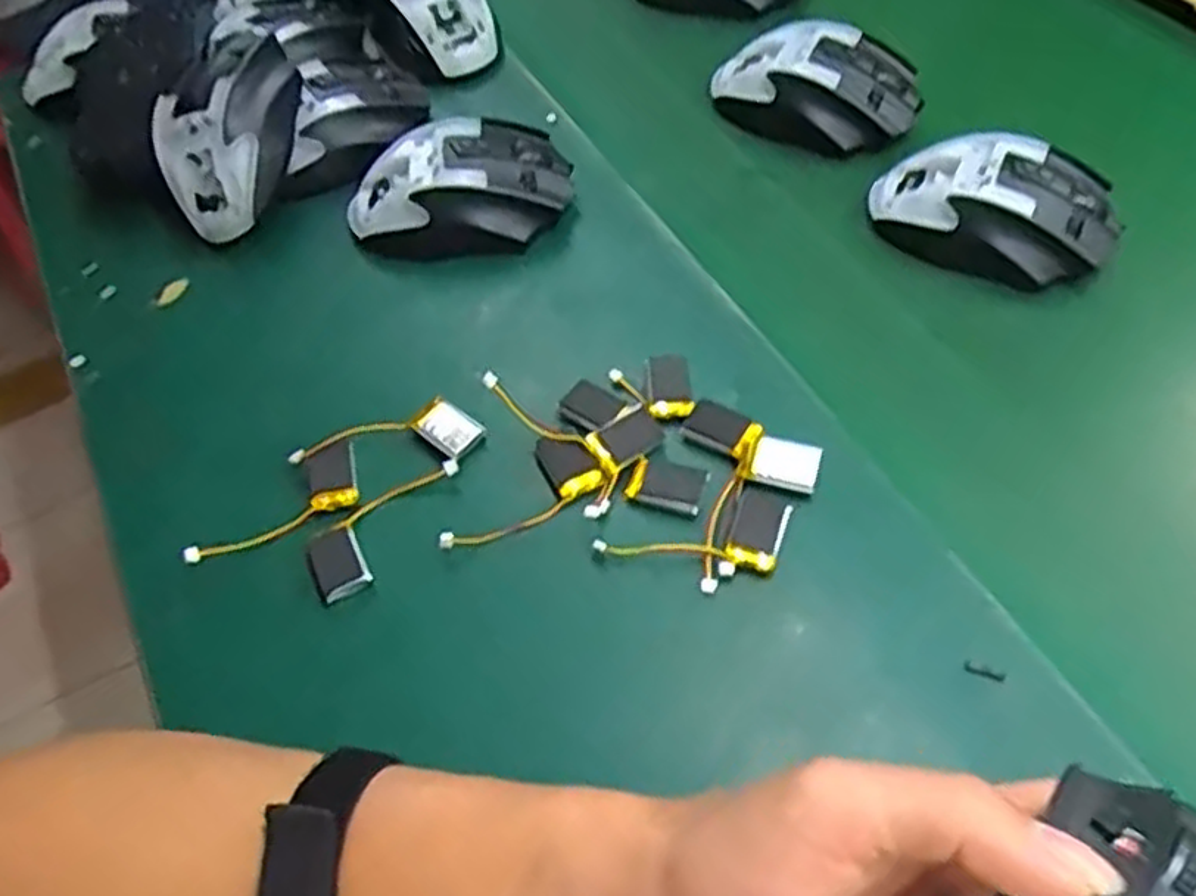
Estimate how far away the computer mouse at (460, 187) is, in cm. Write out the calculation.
Opposite edges: (347, 206), (573, 184)
True size ≈ 11.7 cm
Size in pixels = √((573 - 347)² + (206 - 184)²) = 227 px
Focal length ≈ 940 px
Depth = focal length × true size / size in pixels = 940 × 11.7 / 227 = 48.4 cm
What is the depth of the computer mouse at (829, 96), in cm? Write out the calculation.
Opposite edges: (716, 69), (912, 128)
True size ≈ 11.6 cm
Size in pixels = √((912 - 716)² + (128 - 69)²) = 205 px
Depth = focal length × true size / size in pixels = 940 × 11.6 / 205 = 53.2 cm
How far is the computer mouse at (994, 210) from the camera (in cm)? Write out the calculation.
Opposite edges: (877, 178), (1116, 247)
True size ≈ 12.4 cm
Size in pixels = √((1116 - 877)² + (247 - 178)²) = 249 px
Depth = focal length × true size / size in pixels = 940 × 12.4 / 249 = 46.8 cm
